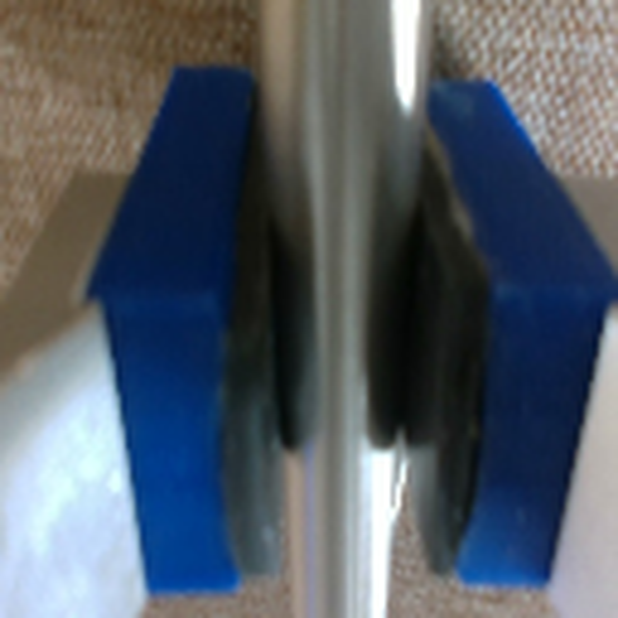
depth from camera for the point at (36, 142)
Report lengths in inches.
~8.6 inches.
depth from camera for the point at (108, 127)
Report lengths in inches.
~8.3 inches.
depth from camera for the point at (132, 113)
Report lengths in inches.
~8.1 inches.
depth from camera for the point at (152, 31)
Report lengths in inches.
~7.6 inches.
depth from camera for the point at (84, 94)
Report lengths in inches.
~8.1 inches.
depth from camera for the point at (60, 79)
Report lengths in inches.
~8.0 inches.
How far away does the point at (94, 98) sit from the point where this was shot? Report lengths in inches.
~8.1 inches.
